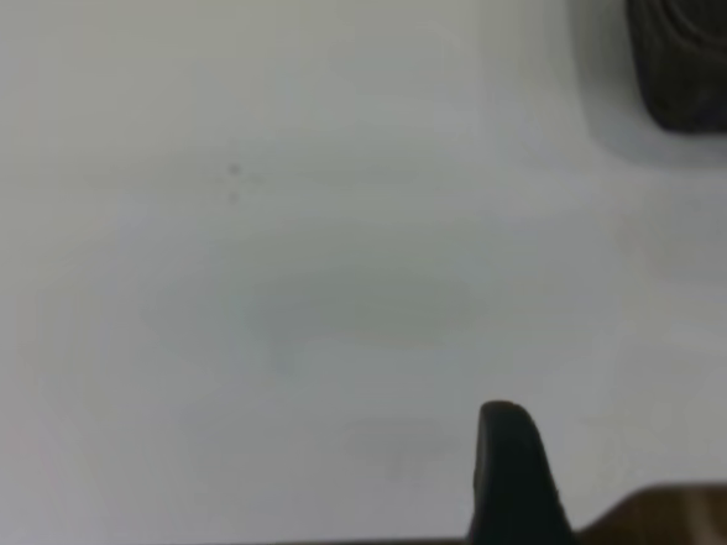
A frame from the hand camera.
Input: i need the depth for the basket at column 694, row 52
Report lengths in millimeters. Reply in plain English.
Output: Along the camera's viewing axis, the basket at column 694, row 52 is 439 millimeters out.
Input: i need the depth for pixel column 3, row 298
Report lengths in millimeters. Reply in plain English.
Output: Along the camera's viewing axis, pixel column 3, row 298 is 461 millimeters out.
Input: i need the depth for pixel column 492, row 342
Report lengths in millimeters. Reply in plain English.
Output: Along the camera's viewing axis, pixel column 492, row 342 is 444 millimeters out.
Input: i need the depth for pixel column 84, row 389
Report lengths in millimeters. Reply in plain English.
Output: Along the camera's viewing axis, pixel column 84, row 389 is 436 millimeters out.
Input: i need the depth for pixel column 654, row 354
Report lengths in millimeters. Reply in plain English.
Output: Along the camera's viewing axis, pixel column 654, row 354 is 440 millimeters out.
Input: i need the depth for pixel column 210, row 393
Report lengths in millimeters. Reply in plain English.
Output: Along the camera's viewing axis, pixel column 210, row 393 is 434 millimeters out.
